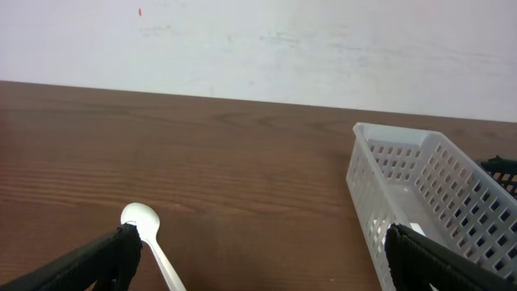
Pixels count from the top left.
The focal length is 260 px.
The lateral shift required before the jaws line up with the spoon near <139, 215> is 0.14 m to the left.
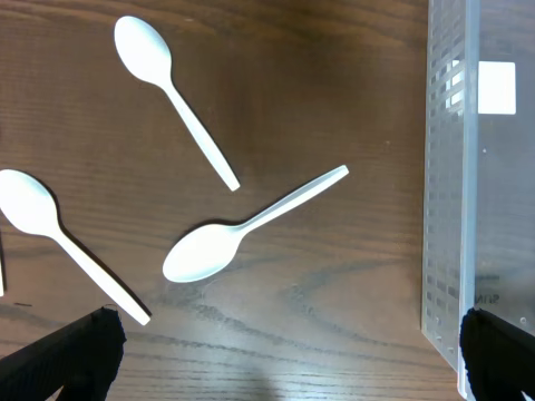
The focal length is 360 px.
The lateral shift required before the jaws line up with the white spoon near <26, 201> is 0.21 m to the left.
